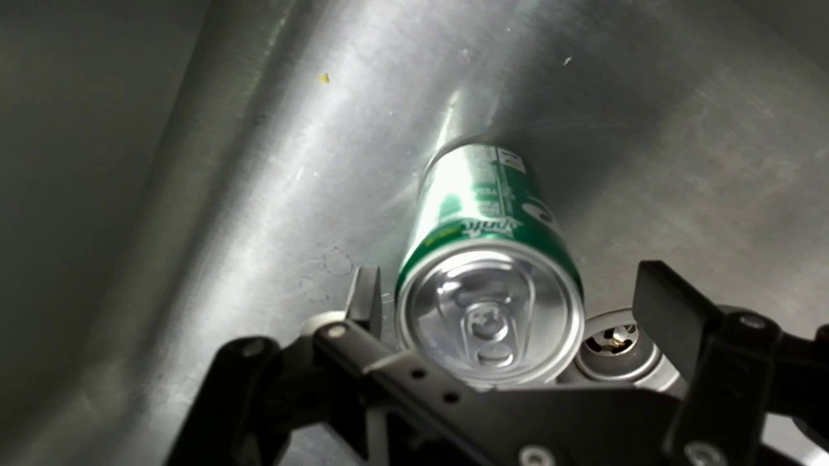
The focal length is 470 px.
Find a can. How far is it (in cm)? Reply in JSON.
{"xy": [488, 290], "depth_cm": 13.7}
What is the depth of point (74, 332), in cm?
22.6
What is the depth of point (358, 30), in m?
0.20
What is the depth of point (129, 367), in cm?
27.3
